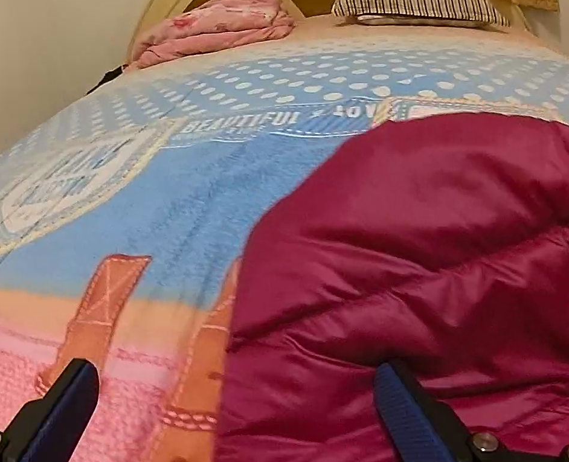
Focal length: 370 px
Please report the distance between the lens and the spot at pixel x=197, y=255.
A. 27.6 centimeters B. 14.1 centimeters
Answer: A.
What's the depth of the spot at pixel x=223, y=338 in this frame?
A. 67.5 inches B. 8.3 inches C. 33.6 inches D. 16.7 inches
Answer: B.
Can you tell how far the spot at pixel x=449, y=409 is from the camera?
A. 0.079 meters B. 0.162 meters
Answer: A.
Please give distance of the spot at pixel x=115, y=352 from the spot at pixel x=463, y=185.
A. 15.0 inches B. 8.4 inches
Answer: B.
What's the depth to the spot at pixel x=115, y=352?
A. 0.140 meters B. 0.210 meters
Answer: B.
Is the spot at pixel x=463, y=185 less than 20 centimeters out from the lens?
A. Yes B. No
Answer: A.
